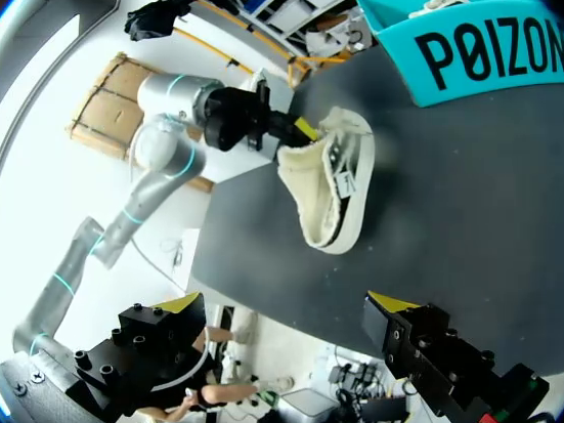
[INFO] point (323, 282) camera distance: 32.3 centimetres
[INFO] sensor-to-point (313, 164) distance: 32.0 centimetres
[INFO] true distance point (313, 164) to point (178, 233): 146.4 centimetres
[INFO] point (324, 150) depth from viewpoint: 27.2 centimetres
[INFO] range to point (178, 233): 150.5 centimetres
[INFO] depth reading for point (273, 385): 108.0 centimetres
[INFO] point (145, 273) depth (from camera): 131.9 centimetres
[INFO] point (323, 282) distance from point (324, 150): 19.7 centimetres
